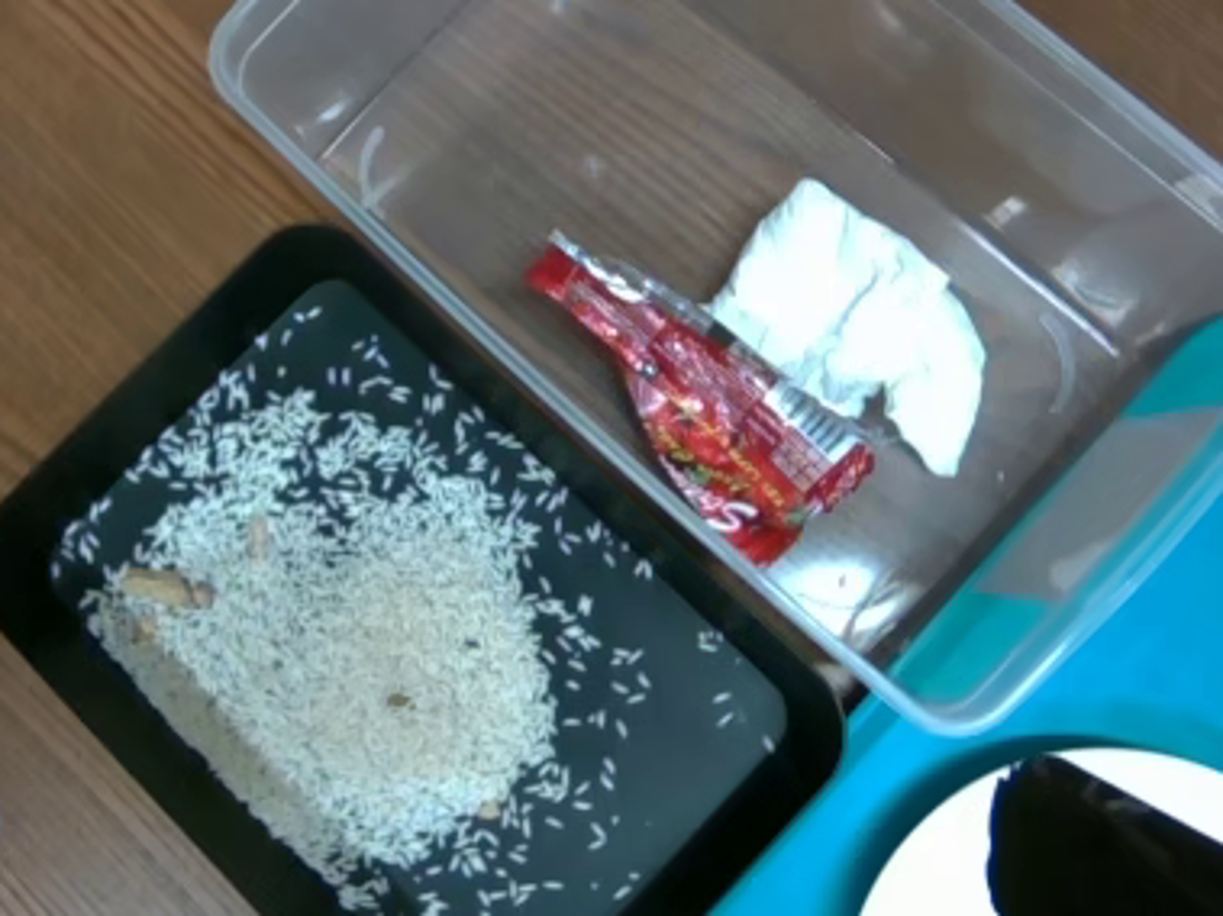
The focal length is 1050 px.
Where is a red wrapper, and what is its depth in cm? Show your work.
Location: (763, 456)
Endpoints: (533, 269), (823, 511)
Apparent size = √((823 - 533)² + (511 - 269)²) = 378 px
Real size ≈ 13.2 cm
Distance from the camera = focal length × real size / apparent size = 1050 × 13.2 / 378 = 36.7 cm
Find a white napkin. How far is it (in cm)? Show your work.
Location: (834, 301)
Endpoints: (749, 245), (979, 395)
Apparent size = √((979 - 749)² + (395 - 245)²) = 275 px
Real size ≈ 9.8 cm
Distance from the camera = focal length × real size / apparent size = 1050 × 9.8 / 275 = 37.4 cm
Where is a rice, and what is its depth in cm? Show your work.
Location: (346, 682)
Endpoints: (162, 440), (509, 786)
Apparent size = √((509 - 162)² + (786 - 440)²) = 490 px
Real size ≈ 18.9 cm
Distance from the camera = focal length × real size / apparent size = 1050 × 18.9 / 490 = 40.5 cm
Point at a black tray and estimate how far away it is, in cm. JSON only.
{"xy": [721, 814], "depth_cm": 38.1}
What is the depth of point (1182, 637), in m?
0.382
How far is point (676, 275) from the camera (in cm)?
41.4
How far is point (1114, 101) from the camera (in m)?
0.312
